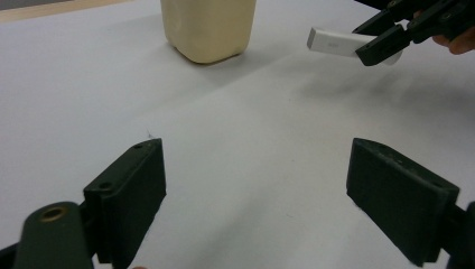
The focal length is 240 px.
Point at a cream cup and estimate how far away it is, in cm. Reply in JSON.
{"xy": [208, 27], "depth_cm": 23.6}
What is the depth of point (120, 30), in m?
0.311
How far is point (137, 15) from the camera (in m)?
0.349
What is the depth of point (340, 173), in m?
0.195
